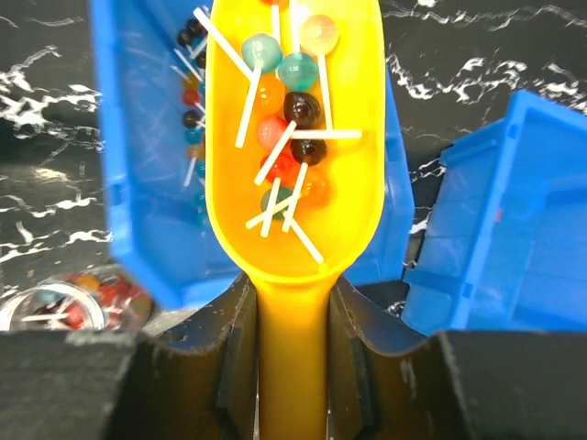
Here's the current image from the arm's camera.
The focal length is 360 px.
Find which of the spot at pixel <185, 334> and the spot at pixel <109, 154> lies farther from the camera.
the spot at pixel <109, 154>

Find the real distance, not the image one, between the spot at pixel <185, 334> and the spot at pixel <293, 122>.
around 87 mm

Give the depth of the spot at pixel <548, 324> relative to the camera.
around 356 mm

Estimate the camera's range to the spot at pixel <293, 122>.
around 134 mm

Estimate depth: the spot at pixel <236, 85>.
around 129 mm

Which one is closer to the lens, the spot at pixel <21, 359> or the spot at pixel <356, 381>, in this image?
the spot at pixel <21, 359>

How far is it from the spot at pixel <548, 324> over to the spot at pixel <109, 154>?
around 412 mm

